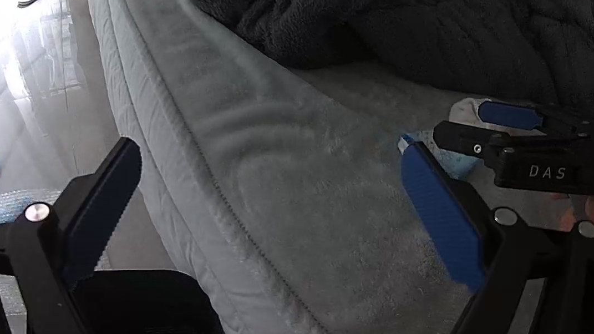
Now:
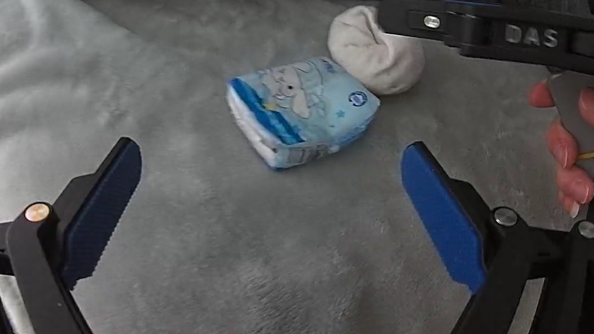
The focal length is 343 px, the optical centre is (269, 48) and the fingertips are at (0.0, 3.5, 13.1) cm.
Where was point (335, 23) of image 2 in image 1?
[454, 107]
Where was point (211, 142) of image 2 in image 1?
[392, 168]
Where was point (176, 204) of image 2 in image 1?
[379, 197]
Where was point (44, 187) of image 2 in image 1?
[295, 187]
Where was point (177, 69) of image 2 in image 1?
[367, 125]
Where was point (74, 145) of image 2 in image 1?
[312, 163]
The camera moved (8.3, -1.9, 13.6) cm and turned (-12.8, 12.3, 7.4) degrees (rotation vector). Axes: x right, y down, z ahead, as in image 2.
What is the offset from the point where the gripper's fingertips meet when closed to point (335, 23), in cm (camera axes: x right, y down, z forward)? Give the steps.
Match in image 1: (454, 107)
Lens distortion: too large to triangulate
Depth by eye ≈ 23.5 cm
Right of the camera = (x − centre x) × depth / focal length = (335 − 269) × 23.5 / 343 = 4.5 cm
Down from the camera = (y − centre y) × depth / focal length = (23 − 48) × 23.5 / 343 = -1.7 cm
Offset = (right, down, depth) − fingertips = (4.5, -1.7, 23.5) − (0.0, 3.5, 13.1) = (4.5, -5.2, 10.4) cm
Between the fingers? no
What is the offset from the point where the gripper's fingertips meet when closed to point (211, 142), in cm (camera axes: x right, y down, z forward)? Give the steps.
Match in image 1: (392, 168)
Lens distortion: too large to triangulate
Depth by eye ≈ 16.7 cm
Right of the camera ≈ -2.9 cm
Down from the camera ≈ 4.8 cm
Offset = (right, down, depth) − fingertips = (-2.9, 4.8, 16.7) − (0.0, 3.5, 13.1) = (-2.9, 1.3, 3.6) cm
Between the fingers? no
